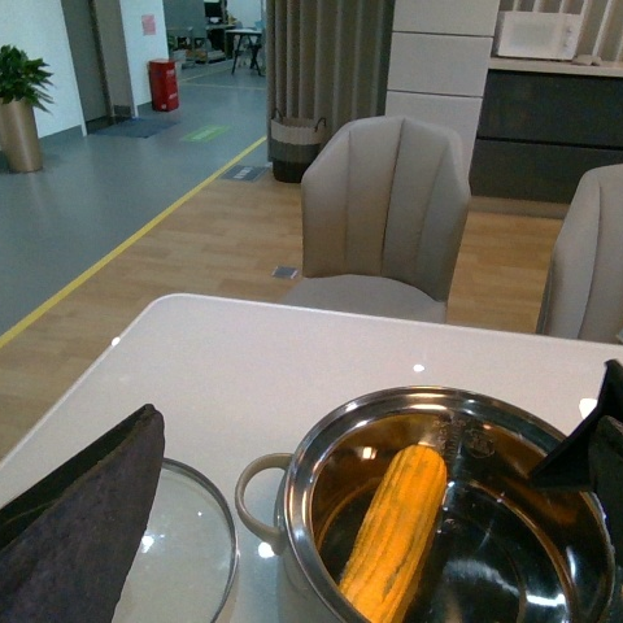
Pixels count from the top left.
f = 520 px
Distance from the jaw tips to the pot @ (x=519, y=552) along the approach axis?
Approx. 191 millimeters
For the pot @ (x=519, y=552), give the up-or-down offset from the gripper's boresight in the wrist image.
305 millimeters down
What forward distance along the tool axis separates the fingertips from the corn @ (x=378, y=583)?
Approx. 130 millimeters
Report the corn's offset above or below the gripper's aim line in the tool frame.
252 millimeters down
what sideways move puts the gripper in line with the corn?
25 millimeters to the right
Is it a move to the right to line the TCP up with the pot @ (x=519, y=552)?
Yes
